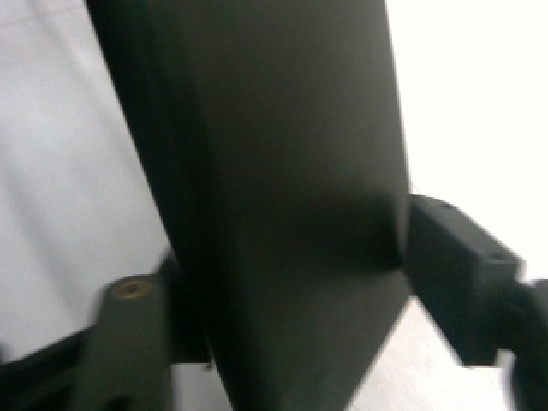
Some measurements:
the spot at pixel (283, 151)/the spot at pixel (11, 108) farther from lens: spot at pixel (11, 108)
the spot at pixel (269, 314) distance from lens (cm): 6.8
the spot at pixel (131, 322) camera depth (cm): 6.1
closer: the spot at pixel (57, 244) or the spot at pixel (230, 310): spot at pixel (230, 310)
depth at the spot at pixel (175, 303) (cm): 7.3
d(the spot at pixel (11, 108), the spot at pixel (269, 314)) (cm): 18.9
